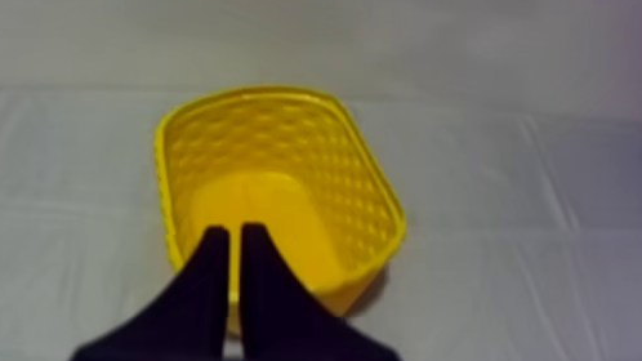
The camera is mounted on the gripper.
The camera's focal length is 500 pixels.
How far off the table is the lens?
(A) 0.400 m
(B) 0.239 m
(A)
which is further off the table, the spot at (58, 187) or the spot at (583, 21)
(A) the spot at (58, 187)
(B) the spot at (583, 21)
(B)
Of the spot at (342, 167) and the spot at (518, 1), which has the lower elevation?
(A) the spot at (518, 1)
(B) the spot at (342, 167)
(B)
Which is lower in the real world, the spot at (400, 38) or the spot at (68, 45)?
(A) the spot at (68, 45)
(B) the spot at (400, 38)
(A)
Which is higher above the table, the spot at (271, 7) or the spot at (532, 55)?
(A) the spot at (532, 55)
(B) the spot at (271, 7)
(B)
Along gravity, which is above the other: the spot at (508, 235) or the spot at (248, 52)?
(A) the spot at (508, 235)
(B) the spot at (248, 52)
(B)
